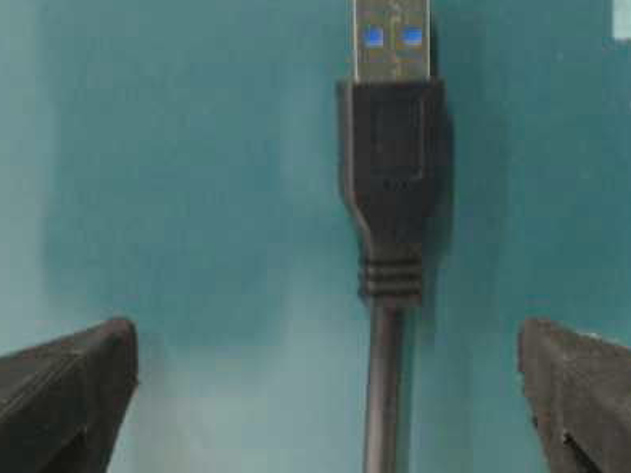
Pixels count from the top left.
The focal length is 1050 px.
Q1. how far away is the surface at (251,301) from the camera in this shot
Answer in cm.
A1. approximately 17.1 cm

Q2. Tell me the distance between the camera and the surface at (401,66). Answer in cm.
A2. approximately 15.5 cm

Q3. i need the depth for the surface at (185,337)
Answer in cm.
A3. approximately 17.3 cm

